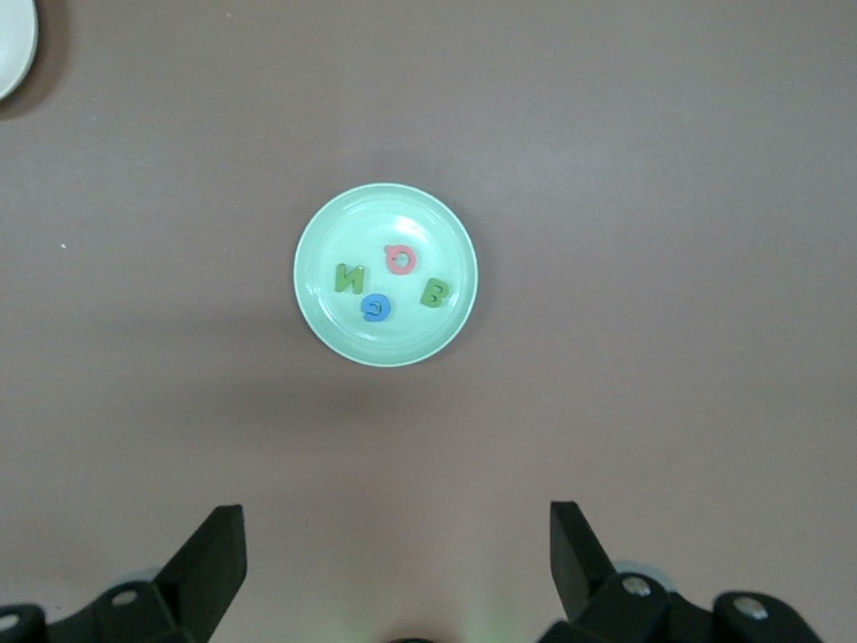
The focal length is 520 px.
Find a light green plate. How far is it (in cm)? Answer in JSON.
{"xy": [384, 257], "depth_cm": 57.6}
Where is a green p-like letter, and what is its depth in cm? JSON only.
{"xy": [346, 277], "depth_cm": 57.8}
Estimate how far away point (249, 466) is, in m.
0.62
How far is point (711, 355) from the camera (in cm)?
59.6
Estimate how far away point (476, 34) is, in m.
0.54
